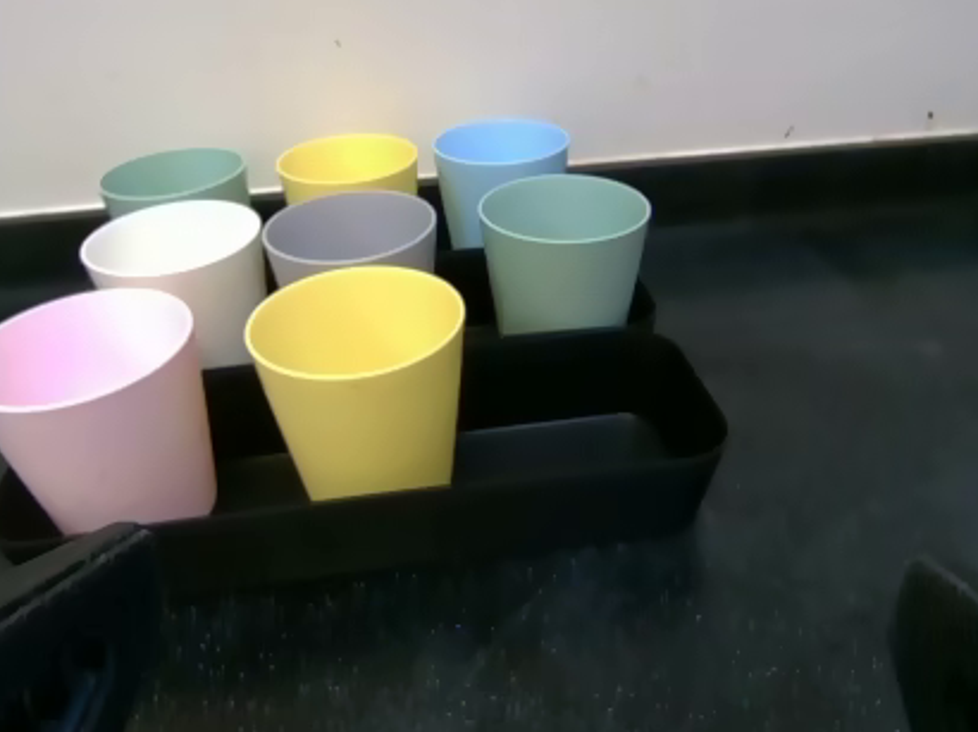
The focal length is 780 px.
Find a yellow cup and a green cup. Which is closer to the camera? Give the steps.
Yellow cup: pixel (351, 335), depth ≈ 30.3 cm
Green cup: pixel (564, 220), depth ≈ 37.3 cm
Comparison: 30.3 < 37.3
Closer to the camera: yellow cup
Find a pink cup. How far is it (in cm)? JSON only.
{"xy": [87, 442], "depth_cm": 23.9}
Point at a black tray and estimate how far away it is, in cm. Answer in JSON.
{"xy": [590, 439], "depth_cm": 33.5}
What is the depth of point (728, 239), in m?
0.51
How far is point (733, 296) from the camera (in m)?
0.45
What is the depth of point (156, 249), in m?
0.36
